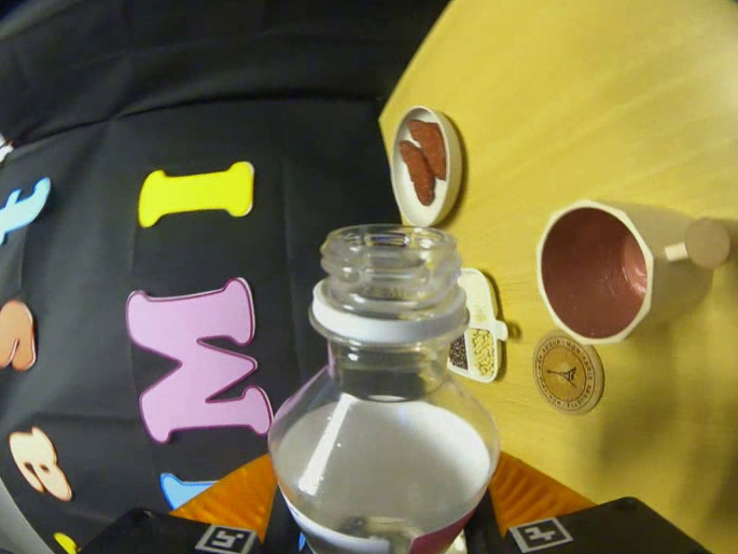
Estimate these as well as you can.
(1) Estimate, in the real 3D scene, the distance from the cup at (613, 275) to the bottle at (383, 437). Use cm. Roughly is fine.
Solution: About 20 cm.
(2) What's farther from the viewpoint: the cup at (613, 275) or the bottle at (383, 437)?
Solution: The cup.
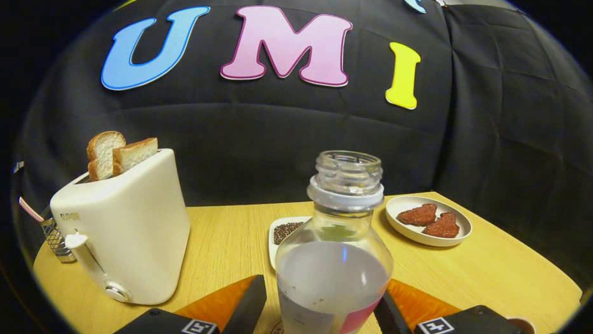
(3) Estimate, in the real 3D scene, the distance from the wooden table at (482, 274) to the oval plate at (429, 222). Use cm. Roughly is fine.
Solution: About 17 cm.
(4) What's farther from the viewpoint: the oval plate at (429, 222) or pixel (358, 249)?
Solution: The oval plate at (429, 222).
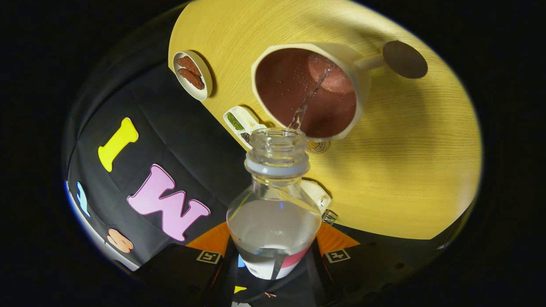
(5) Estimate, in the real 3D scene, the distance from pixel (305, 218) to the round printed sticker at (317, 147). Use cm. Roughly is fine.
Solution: About 22 cm.
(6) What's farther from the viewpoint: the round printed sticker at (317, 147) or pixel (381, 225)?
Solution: Pixel (381, 225).
